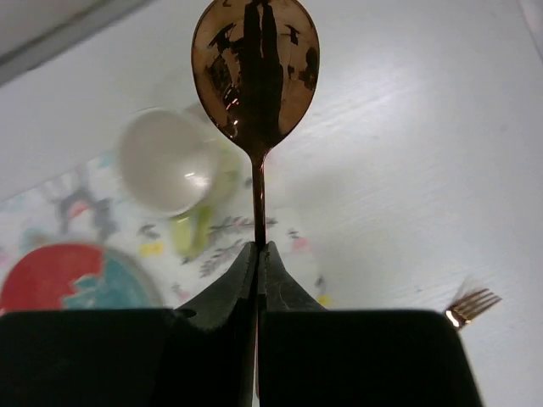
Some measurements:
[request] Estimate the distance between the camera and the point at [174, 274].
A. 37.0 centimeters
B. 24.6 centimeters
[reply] A
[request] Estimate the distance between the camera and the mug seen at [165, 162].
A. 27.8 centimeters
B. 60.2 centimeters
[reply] A
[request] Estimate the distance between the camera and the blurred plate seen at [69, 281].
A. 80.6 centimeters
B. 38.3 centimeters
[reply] B
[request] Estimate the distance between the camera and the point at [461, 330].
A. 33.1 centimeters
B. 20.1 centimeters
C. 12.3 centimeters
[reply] A
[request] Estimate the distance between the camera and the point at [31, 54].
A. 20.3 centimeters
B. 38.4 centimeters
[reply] B
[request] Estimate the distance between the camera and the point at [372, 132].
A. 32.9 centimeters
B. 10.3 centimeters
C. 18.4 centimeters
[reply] A
